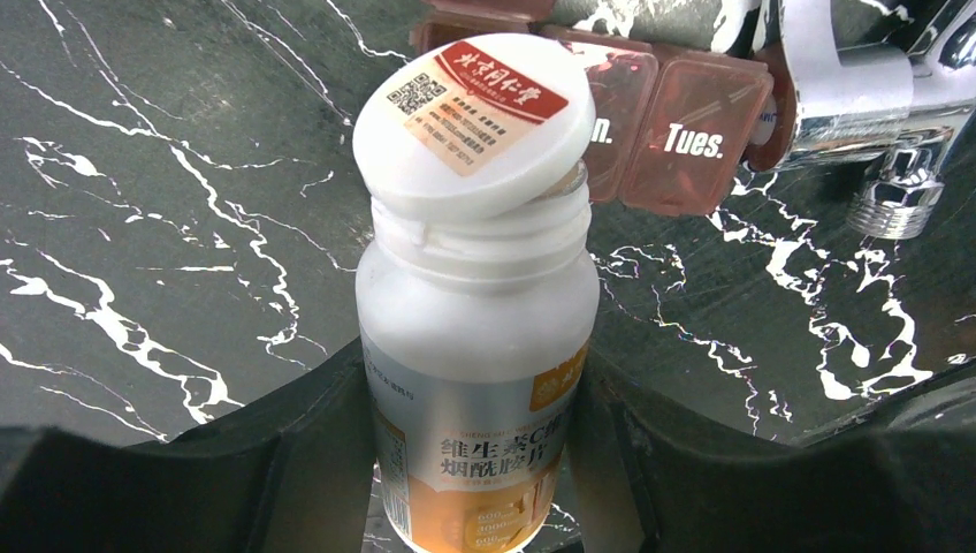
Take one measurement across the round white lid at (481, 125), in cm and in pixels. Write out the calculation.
True size ≈ 3.7 cm
Edge pixels: (359, 167), (589, 90)
Size in the image = √((589 - 359)² + (167 - 90)²) = 243 px
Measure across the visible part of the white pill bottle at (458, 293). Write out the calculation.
True size ≈ 4.5 cm
Edge pixels: (357, 296), (597, 290)
Size in the image = √((597 - 357)² + (296 - 290)²) = 240 px
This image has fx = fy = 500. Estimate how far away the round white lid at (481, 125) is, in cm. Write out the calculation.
Depth = focal length · true size / size in the image = 500 · 3.7 / 243 = 7.6 cm
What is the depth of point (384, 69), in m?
0.132
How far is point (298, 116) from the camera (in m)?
0.139
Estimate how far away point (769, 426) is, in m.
0.229
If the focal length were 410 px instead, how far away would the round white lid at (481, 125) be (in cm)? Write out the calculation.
Depth = focal length · true size / size in the image = 410 · 3.7 / 243 = 6.2 cm
